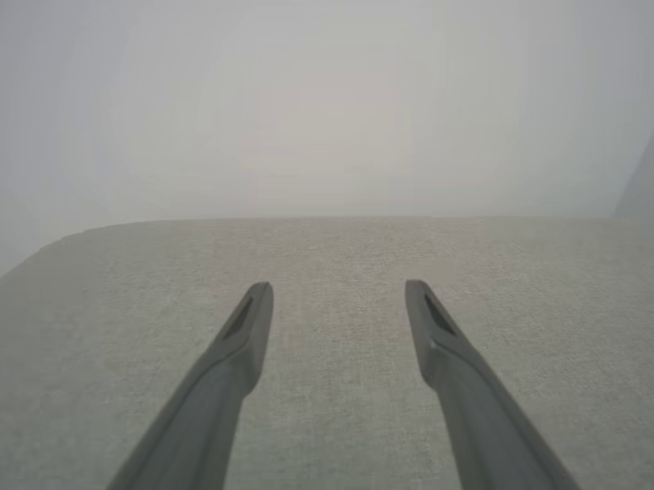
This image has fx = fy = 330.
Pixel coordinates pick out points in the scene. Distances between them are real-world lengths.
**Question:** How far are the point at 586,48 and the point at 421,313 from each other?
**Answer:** ~68.4 cm.

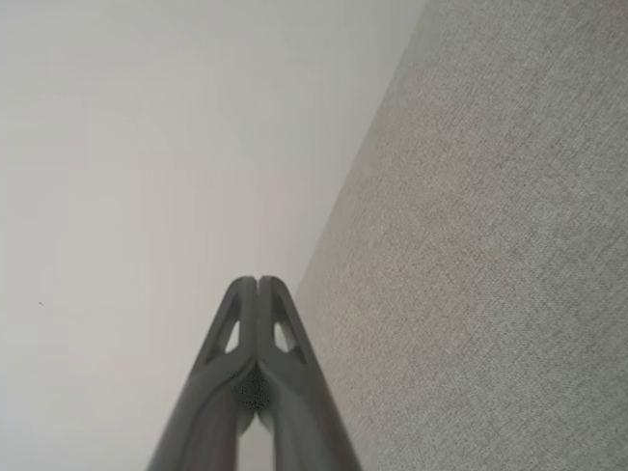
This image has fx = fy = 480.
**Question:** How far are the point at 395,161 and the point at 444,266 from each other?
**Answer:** ~11.6 cm.

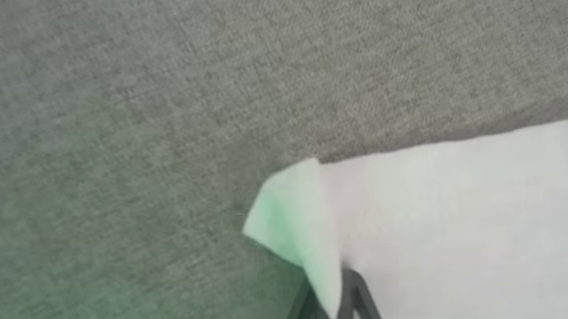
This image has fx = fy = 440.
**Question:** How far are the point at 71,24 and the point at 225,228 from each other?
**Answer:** ~4.6 cm.

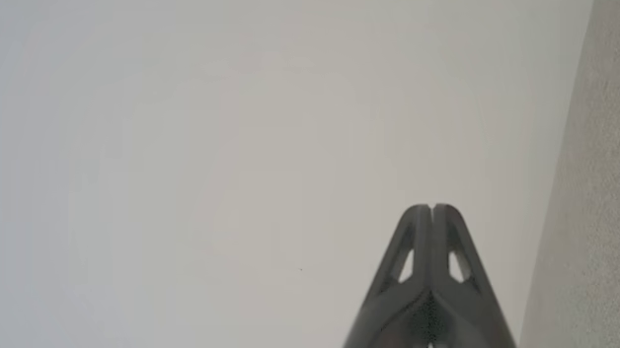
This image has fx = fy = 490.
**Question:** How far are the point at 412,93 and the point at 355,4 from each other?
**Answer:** ~12.2 cm.

